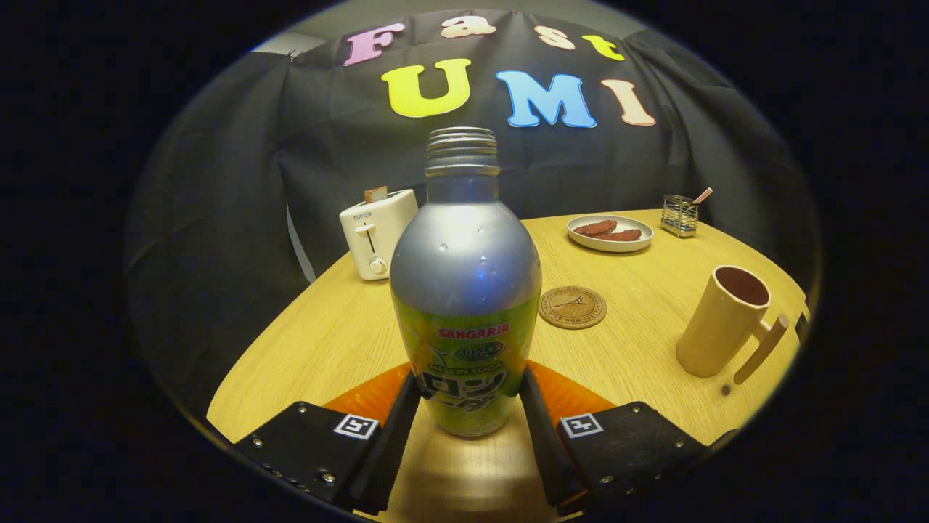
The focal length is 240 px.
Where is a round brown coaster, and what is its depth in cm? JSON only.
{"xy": [573, 306], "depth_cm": 28.4}
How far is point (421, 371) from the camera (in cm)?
10.3
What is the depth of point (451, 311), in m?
0.078
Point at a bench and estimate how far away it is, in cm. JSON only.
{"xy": [639, 363], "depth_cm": 17.9}
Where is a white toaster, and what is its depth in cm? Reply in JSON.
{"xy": [378, 232], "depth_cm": 39.5}
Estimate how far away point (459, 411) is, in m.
0.110
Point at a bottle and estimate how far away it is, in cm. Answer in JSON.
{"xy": [464, 290], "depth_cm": 7.7}
